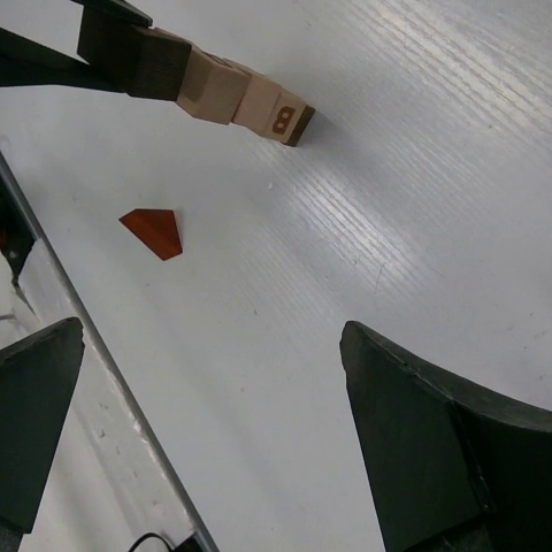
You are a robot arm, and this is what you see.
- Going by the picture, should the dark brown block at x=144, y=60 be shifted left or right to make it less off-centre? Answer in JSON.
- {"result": "right"}
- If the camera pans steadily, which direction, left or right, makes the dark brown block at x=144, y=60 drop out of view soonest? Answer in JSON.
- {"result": "right"}
